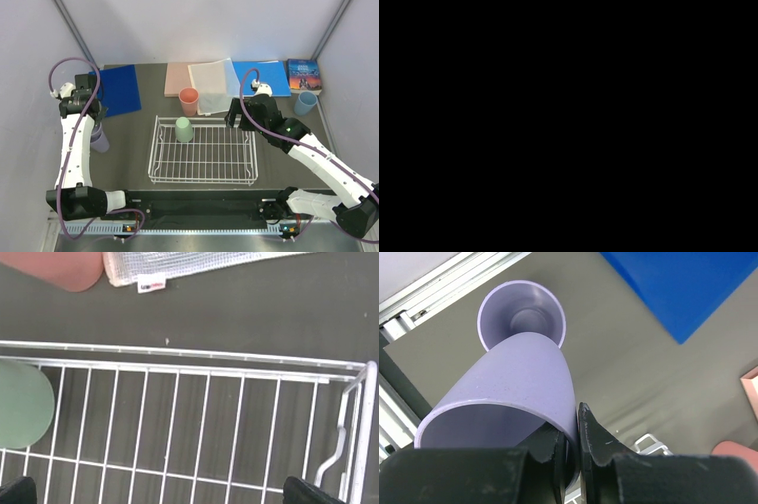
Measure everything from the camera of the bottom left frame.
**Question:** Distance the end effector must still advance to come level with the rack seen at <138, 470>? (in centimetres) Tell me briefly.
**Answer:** Roughly 13.6 centimeters.

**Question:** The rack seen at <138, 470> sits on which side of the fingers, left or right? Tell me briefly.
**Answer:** Left for the rack seen at <138, 470>.

